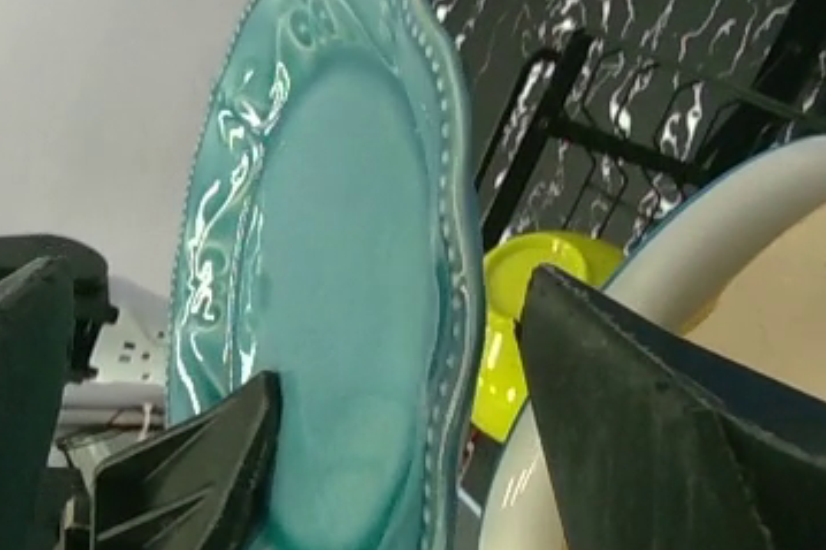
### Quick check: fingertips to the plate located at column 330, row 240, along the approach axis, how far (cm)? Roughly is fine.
6cm.

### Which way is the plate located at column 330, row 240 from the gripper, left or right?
Right.

